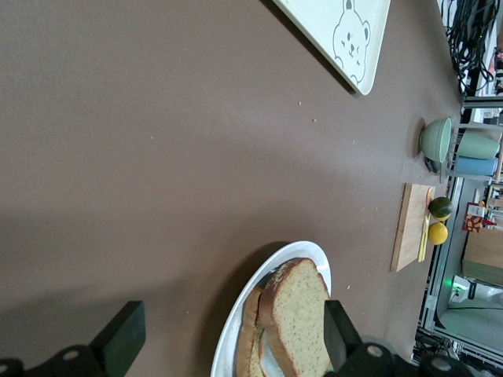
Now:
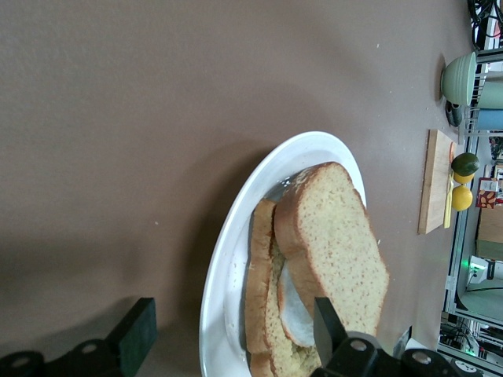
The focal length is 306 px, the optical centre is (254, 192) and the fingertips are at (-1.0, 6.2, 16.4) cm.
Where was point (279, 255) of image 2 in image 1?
[261, 324]
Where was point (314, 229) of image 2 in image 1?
[284, 313]
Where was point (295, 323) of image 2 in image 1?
[270, 366]
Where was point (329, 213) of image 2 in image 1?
[297, 296]
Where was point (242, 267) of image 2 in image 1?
[237, 329]
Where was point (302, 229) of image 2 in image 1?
[275, 314]
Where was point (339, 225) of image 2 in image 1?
[303, 304]
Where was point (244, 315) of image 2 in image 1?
[236, 360]
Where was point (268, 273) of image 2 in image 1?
[253, 336]
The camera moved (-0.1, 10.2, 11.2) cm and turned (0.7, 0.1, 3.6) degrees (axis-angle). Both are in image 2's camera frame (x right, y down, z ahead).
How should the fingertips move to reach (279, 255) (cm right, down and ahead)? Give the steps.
Same point in image 1: (261, 324)
Lens distortion: small
Without the rotation = (261, 324) rotated by (-0.7, -0.1, -3.6) degrees = (269, 328)
Parallax in y = 328 - 255 = 73 px
Pixels from centre = 328 - 192 = 136 px
Depth = (focal length * move down - pixels from centre * move ahead) / parallax = (306 * 10.2 - 136 * 11.2) / 73 = (3121.2 - 1523.2) / 73 = 1598 / 73 = 21.9 cm
Right of the camera = (x - centre x) * depth / focal length = (279 - 254) * 21.9 / 306 = 1.8 cm
Down from the camera = (y - centre y) * depth / focal length = (255 - 192) * 21.9 / 306 = 4.5 cm
From the fingertips = (right, down, depth) - fingertips = (1.8, 4.5, 21.9) - (-1.0, 6.2, 16.4) = (2.8, -1.7, 5.5) cm
Between the fingers? no
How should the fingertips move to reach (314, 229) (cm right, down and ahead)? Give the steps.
Same point in image 1: (284, 313)
Lens distortion: small
Without the rotation = (284, 313) rotated by (-0.7, -0.1, -3.6) degrees = (291, 315)
Parallax in y = 315 - 229 = 86 px
Pixels from centre = 315 - 192 = 123 px
Depth = (focal length * move down - pixels from centre * move ahead) / parallax = (306 * 10.2 - 123 * 11.2) / 86 = (3121.2 - 1377.6) / 86 = 1743.6 / 86 = 20.3 cm
Right of the camera = (x - centre x) * depth / focal length = (314 - 254) * 20.3 / 306 = 4.0 cm
Down from the camera = (y - centre y) * depth / focal length = (229 - 192) * 20.3 / 306 = 2.5 cm
From the fingertips = (right, down, depth) - fingertips = (4.0, 2.5, 20.3) - (-1.0, 6.2, 16.4) = (5.0, -3.7, 3.9) cm
Between the fingers? no
